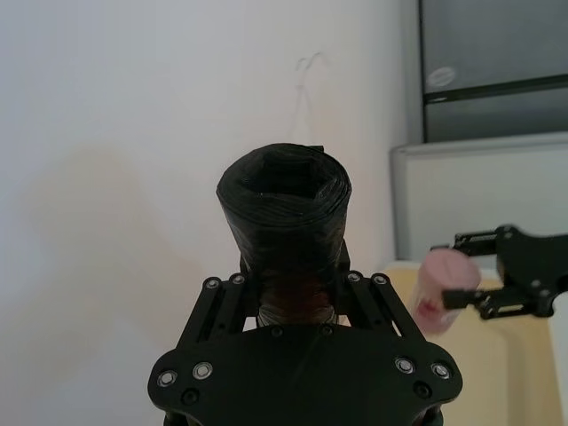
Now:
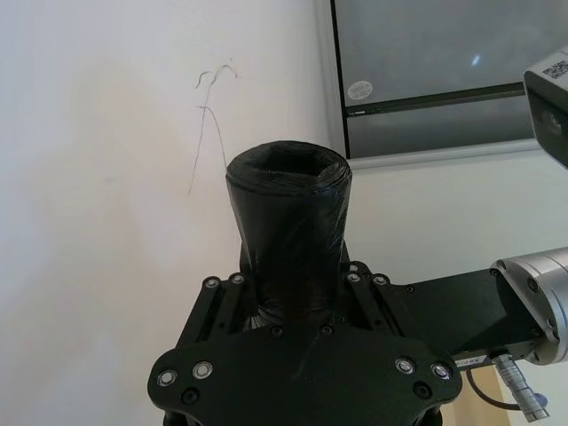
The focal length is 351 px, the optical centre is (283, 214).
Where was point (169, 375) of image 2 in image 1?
on the gripper
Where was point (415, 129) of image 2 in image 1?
[499, 117]
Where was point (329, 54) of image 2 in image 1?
[412, 40]
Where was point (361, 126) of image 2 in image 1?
[440, 112]
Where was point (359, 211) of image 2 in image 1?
[430, 195]
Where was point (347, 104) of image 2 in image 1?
[427, 90]
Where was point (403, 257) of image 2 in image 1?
hidden
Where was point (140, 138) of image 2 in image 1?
[259, 107]
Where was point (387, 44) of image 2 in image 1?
[475, 29]
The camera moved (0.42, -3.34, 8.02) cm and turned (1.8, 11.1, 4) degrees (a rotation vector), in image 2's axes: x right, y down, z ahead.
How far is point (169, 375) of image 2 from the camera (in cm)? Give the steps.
Match in image 1: it moves with the camera, so can't triangulate
Estimated depth ≈ 10.4 cm
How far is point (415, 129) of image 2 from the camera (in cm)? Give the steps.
Match in image 1: (499, 117)
Lens distortion: small
Corrected for the turn = (499, 117) rotated by (-1.8, -11.1, -4) degrees = (407, 126)
Shift in x = 407 - 415 = -8 px, too small to triangulate
Estimated depth ≈ 128.1 cm
